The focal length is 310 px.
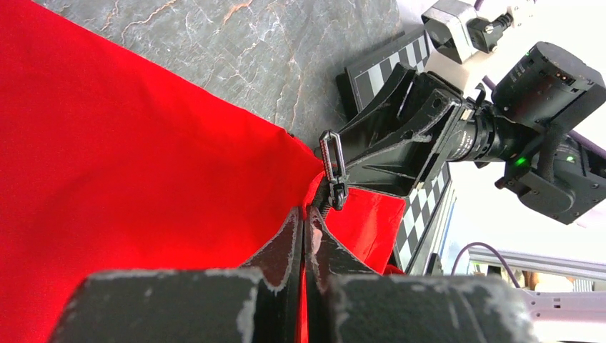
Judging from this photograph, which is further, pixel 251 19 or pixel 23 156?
pixel 251 19

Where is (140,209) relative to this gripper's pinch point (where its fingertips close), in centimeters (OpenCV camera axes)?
(-9.7, 0.3, 3.2)

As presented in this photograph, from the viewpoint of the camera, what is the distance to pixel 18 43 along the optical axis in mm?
139

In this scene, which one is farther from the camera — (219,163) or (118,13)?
(219,163)

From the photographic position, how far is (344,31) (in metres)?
0.363

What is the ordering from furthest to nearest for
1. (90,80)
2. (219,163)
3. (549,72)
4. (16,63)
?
(549,72) > (219,163) > (90,80) > (16,63)

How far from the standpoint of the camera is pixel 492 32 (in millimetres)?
226

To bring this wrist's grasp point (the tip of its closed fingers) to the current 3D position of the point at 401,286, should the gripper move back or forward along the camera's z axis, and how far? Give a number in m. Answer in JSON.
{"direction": "back", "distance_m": 0.117}

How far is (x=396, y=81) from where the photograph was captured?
28.1 cm

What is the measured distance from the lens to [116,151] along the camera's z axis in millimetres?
171

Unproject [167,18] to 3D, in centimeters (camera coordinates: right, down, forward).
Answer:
(-8.9, -9.8, 19.4)

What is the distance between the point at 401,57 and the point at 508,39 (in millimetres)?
225

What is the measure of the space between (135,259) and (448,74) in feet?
0.871

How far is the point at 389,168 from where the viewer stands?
266 millimetres

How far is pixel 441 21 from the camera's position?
22.9 cm

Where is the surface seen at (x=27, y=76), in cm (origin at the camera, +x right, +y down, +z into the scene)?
(-13.1, -4.5, 14.3)

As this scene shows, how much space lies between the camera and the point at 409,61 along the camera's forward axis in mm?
473

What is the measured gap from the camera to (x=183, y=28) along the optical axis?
0.202 meters

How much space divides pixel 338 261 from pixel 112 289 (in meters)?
0.058

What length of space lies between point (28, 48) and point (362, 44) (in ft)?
1.118

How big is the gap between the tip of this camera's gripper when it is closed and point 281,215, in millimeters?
105

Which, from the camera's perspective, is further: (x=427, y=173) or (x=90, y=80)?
(x=427, y=173)

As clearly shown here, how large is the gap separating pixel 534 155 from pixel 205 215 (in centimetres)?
29.5

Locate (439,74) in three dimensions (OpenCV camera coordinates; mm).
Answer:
(112, -84, 263)

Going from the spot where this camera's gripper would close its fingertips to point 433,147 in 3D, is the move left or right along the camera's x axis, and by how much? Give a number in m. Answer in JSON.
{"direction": "right", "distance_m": 0.104}

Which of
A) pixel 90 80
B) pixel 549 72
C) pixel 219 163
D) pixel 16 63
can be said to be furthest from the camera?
pixel 549 72

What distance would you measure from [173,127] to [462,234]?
2.644 ft
